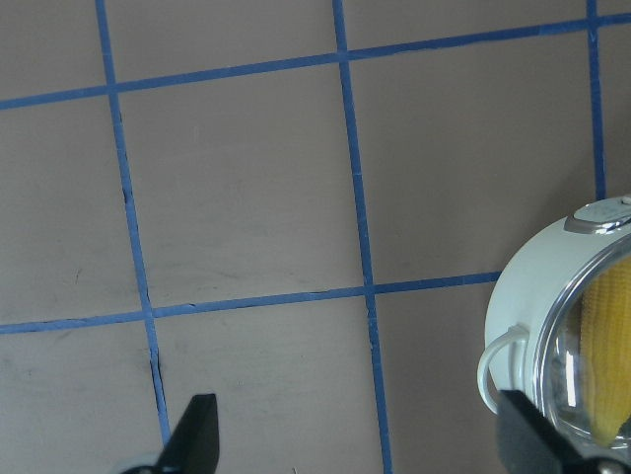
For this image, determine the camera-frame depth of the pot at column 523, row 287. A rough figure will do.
Estimated at 15 in.
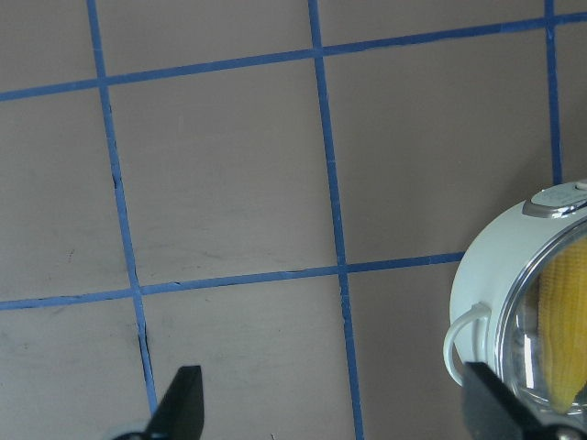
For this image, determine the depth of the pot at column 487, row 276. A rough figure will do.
Estimated at 15 in.
